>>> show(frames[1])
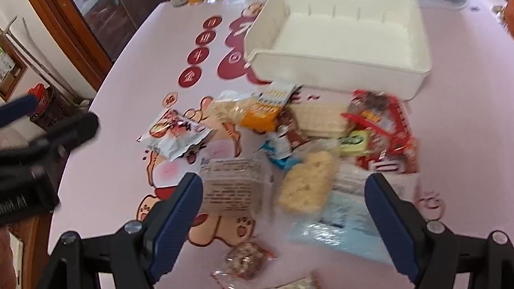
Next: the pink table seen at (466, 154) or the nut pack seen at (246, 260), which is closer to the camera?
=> nut pack
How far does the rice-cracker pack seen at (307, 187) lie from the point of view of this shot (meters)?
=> 0.287
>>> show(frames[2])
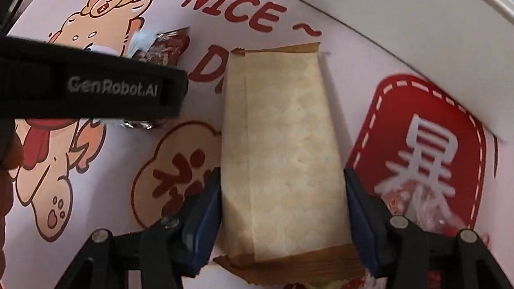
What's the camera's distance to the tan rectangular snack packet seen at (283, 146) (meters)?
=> 0.110
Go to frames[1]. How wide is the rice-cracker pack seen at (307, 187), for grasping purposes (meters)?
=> 0.061
